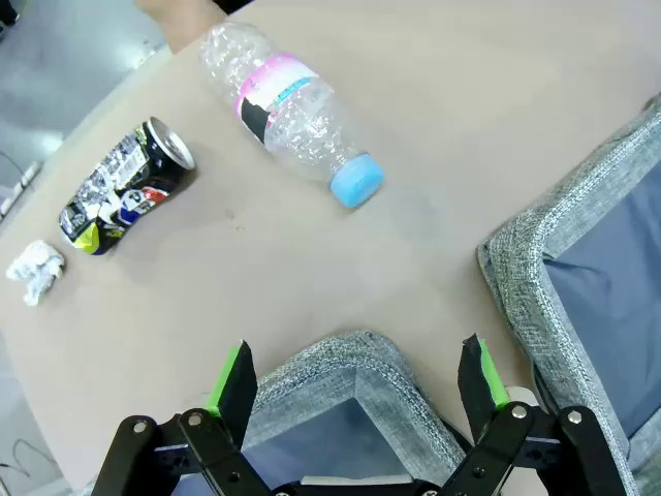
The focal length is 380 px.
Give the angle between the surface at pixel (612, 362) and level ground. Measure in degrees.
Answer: 2
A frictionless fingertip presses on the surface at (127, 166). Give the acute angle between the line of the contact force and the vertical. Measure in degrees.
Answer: 13
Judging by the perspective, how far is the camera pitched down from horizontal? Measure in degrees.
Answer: 78
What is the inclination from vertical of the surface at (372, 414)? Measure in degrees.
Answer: 77
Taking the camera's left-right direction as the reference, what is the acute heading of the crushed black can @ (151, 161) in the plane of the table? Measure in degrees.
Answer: 35
